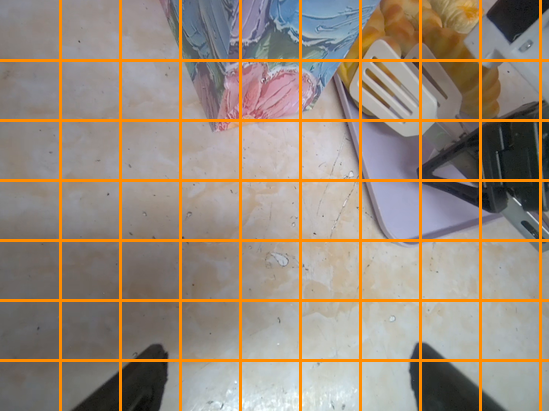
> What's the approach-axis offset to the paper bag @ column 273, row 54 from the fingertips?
Approximately 5 in.
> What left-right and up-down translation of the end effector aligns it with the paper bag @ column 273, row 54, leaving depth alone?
0 in to the left, 4 in up.
